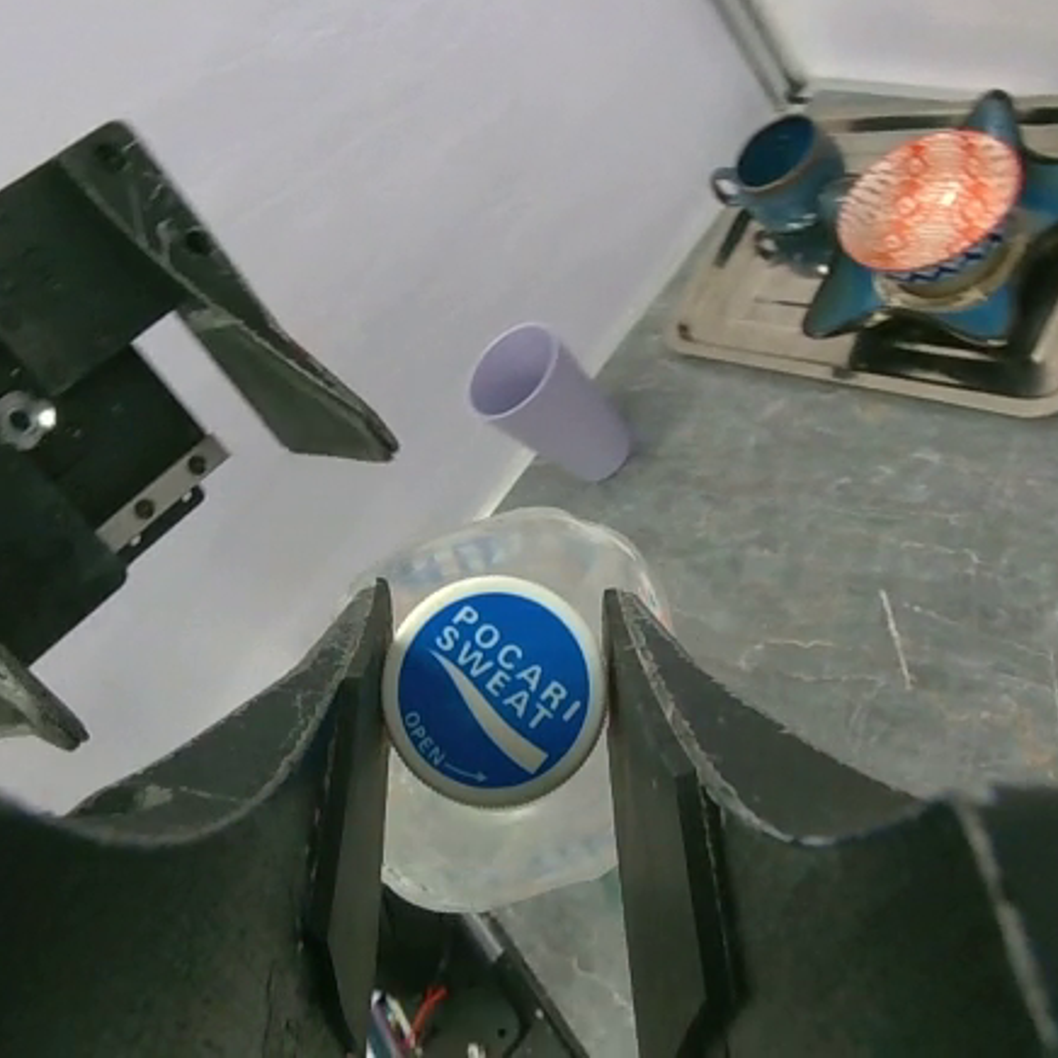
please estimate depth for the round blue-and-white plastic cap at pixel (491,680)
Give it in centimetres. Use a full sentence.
The round blue-and-white plastic cap at pixel (491,680) appears at a camera distance of 12.1 centimetres.

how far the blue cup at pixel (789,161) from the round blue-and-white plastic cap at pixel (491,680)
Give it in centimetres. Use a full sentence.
Taking depth into account, the blue cup at pixel (789,161) and the round blue-and-white plastic cap at pixel (491,680) are 75.0 centimetres apart.

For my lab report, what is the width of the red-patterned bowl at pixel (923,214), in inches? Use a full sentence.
From the image, the width of the red-patterned bowl at pixel (923,214) is estimated at 4.3 inches.

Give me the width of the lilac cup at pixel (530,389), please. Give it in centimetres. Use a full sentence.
From the image, the width of the lilac cup at pixel (530,389) is estimated at 7.3 centimetres.

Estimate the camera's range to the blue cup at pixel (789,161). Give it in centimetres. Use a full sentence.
From the viewpoint of this photo, the blue cup at pixel (789,161) is 77.6 centimetres away.

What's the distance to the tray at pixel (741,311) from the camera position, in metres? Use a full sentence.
The distance from the camera to the tray at pixel (741,311) is 0.785 metres.

